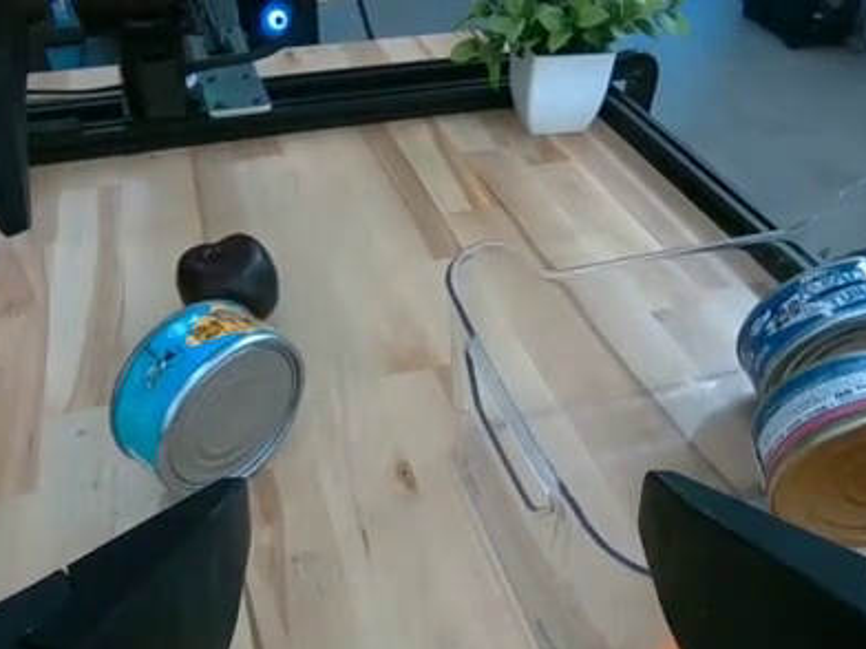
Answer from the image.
[request] Need depth of the blue tuna can near (208, 389) from the camera.
[reply] around 290 millimetres
[request] Euclidean distance, fingertips → the small dark round fruit near (228, 272)?
[reply] around 306 millimetres
[request] How far left or right of the fingertips is the blue tuna can near (208, 389)?
[reply] 86 millimetres left
